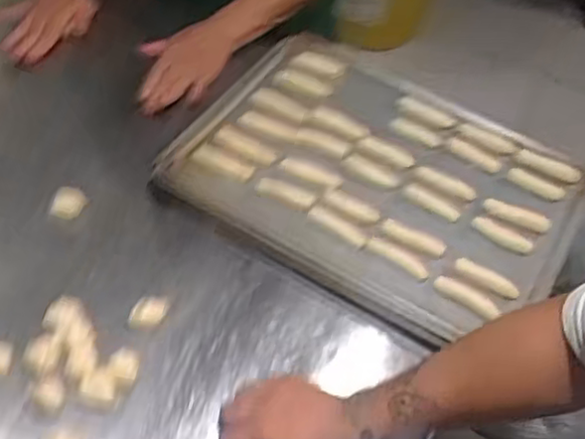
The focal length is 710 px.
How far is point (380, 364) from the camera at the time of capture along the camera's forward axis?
797mm

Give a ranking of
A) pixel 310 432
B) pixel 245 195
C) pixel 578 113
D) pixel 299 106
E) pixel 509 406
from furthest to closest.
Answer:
pixel 578 113, pixel 299 106, pixel 245 195, pixel 310 432, pixel 509 406

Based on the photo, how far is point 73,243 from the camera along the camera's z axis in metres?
0.86

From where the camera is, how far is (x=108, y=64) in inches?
42.60

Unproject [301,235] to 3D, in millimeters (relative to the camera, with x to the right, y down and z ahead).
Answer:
(10, 19, 815)

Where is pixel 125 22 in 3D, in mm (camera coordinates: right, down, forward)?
(-256, -303, 1094)

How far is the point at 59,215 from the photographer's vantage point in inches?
33.70

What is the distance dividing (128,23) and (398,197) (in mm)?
528

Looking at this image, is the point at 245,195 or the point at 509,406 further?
the point at 245,195

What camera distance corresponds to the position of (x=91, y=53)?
3.520 ft

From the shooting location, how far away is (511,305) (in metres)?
0.77

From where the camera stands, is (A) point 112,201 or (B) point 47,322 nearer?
(B) point 47,322

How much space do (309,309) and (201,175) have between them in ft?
0.67

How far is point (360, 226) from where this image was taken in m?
0.82

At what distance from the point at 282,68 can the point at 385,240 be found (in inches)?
12.09

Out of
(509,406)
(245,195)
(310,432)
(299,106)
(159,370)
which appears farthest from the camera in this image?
(299,106)

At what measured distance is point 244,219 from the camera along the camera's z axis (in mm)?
820

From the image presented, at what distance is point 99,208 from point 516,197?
1.651 ft

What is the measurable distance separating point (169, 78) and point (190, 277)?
300 millimetres

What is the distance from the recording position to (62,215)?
33.66 inches

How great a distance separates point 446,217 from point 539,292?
0.450ft

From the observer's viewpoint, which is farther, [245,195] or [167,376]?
[245,195]

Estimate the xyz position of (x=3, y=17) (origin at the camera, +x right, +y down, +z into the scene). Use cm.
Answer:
(-44.9, -31.4, 111.0)
